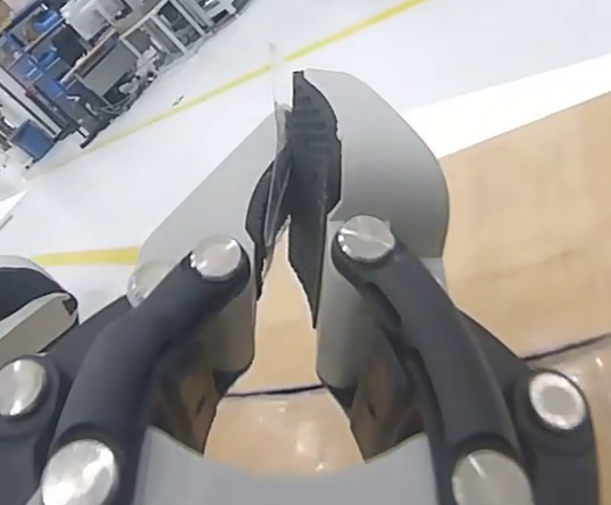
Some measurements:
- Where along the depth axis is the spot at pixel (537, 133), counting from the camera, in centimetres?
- Roughly 23.8 cm from the viewpoint.
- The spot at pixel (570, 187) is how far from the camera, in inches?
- About 8.2 in from the camera.
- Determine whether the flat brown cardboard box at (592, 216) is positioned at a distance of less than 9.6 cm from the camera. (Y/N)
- N.
